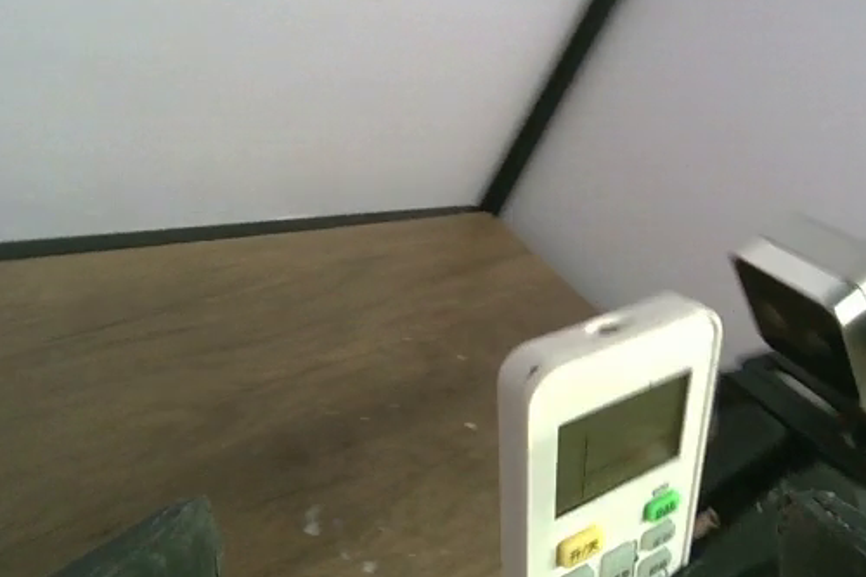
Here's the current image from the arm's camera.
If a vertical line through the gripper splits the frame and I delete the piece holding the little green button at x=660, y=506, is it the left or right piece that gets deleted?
Right
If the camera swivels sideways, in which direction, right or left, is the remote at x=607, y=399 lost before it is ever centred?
Left
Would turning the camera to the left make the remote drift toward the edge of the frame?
Yes
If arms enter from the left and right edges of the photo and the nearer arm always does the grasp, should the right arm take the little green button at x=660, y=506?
Yes
